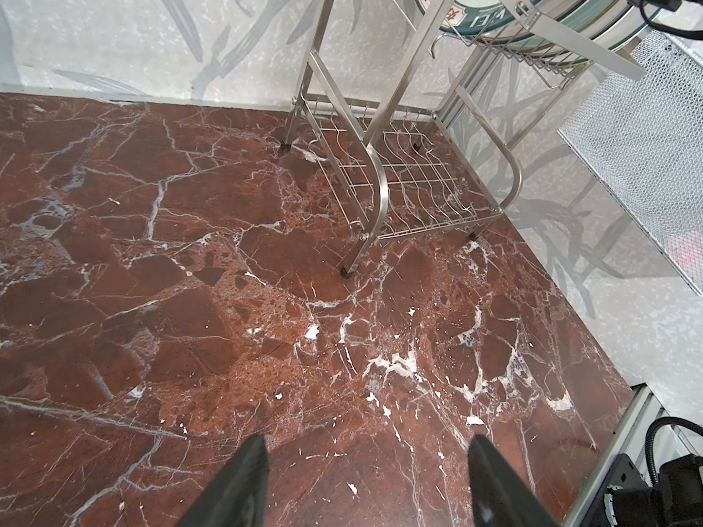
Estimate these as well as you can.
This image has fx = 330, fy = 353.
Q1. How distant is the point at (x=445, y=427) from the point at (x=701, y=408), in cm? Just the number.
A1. 57.3

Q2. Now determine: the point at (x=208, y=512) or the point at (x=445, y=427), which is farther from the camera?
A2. point at (x=445, y=427)

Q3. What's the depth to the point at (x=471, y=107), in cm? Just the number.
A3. 58.9

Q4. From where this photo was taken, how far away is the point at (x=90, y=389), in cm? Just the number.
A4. 28.8

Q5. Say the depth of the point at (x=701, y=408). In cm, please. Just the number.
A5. 56.8

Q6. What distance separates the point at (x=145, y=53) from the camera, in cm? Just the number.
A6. 46.3

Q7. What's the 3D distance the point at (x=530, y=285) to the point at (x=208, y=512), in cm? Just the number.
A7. 69.6

